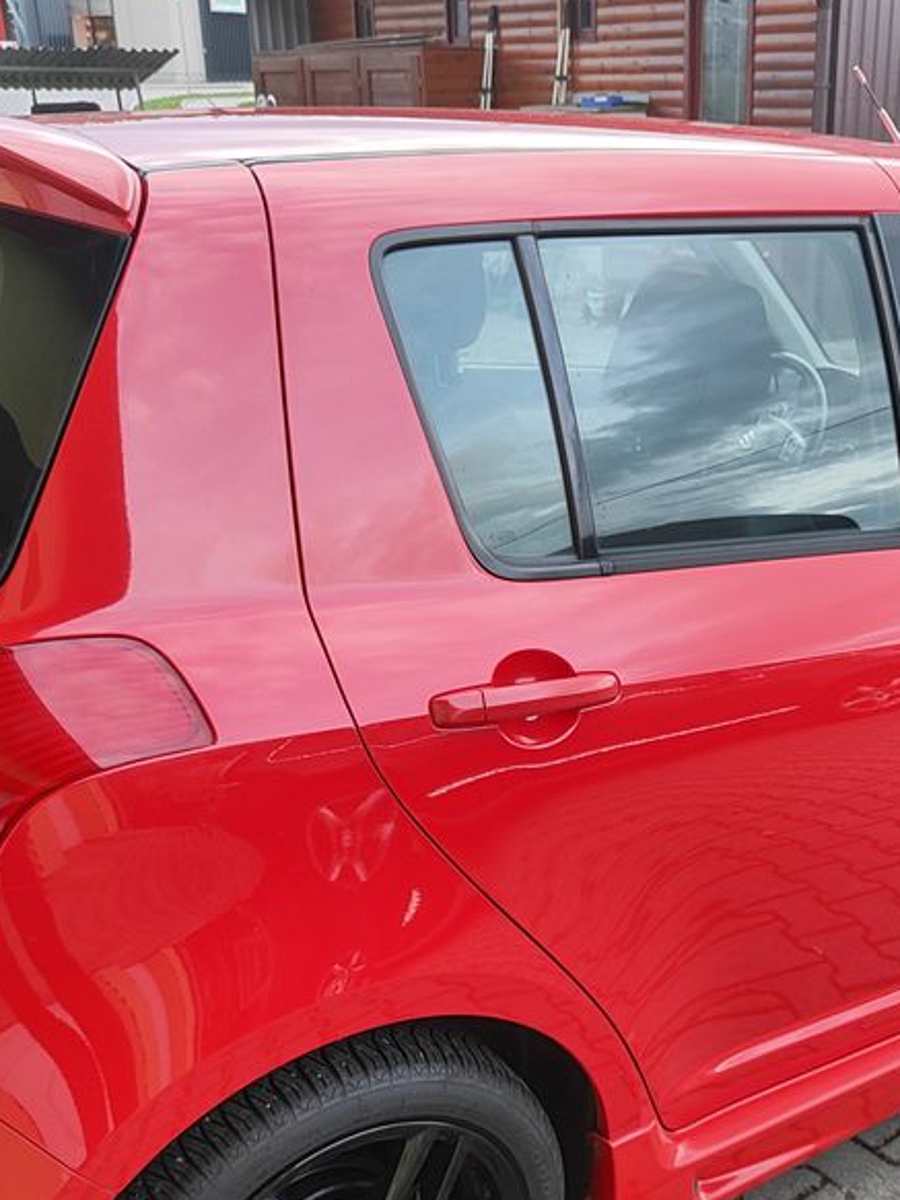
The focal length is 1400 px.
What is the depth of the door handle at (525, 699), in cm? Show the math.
Edges: (429, 715), (620, 685)
Actual span ≈ 18.8 cm
Span in pixels = √((620 − 429)² + (715 − 685)²) = 193 px
Depth = focal length × actual span / span in pixels = 1400 × 18.8 / 193 = 136.4 cm
